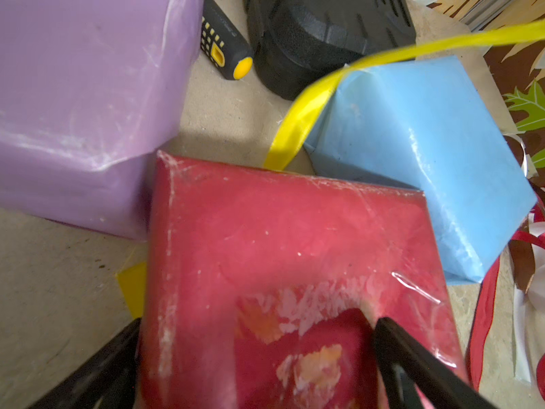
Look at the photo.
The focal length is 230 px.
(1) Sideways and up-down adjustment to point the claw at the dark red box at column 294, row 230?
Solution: Right 0.4 inches and up 1.6 inches.
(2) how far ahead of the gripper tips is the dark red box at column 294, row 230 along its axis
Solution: 0.4 inches.
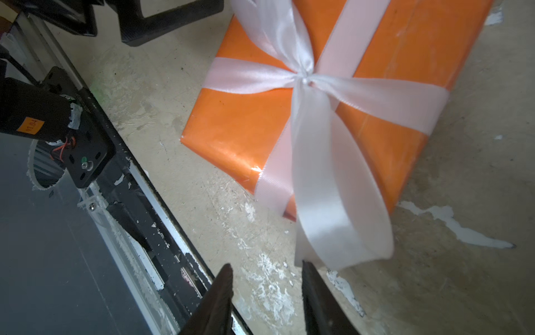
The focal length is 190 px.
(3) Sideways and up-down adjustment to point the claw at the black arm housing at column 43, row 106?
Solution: Left 11.1 inches and up 1.8 inches.
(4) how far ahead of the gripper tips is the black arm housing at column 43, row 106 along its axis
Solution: 6.9 inches.
